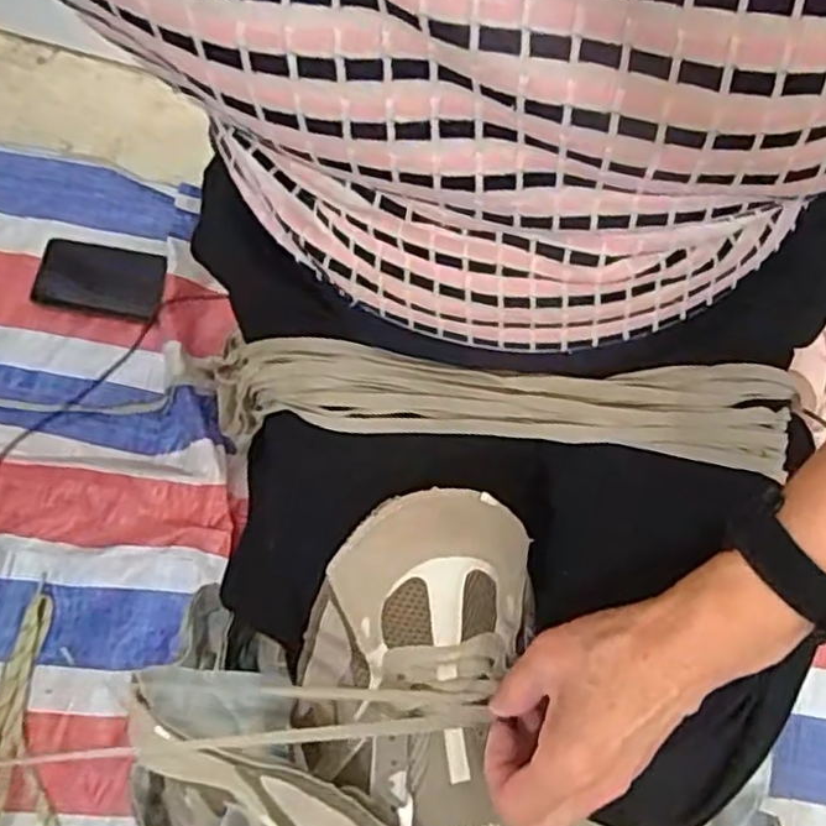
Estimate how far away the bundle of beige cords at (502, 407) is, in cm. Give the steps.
Edges: (192, 383), (821, 414)
True span across the line of sight ≈ 36.2 cm
Apparent span = √((821 − 192)² + (414 − 383)²) = 630 px
Focal length ≈ 790 px
Depth = focal length × true span ÷ apparent span = 790 × 36.2 ÷ 630 = 45.4 cm
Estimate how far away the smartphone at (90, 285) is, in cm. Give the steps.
Edges: (37, 269), (164, 292)
True span across the line of sight ≈ 13.4 cm
Apparent span = √((164 − 37)² + (292 − 269)²) = 129 px
Depth = focal length × true span ÷ apparent span = 790 × 13.4 ÷ 129 = 82.1 cm
